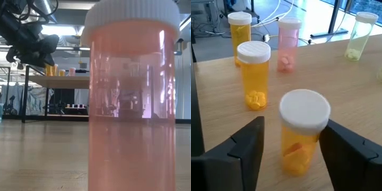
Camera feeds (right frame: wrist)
(1) Tell me the sideways distance I'd have to cover to line up with the orange bottle at (x=302, y=133). Roughly is fine.
Solution: right 4 millimeters
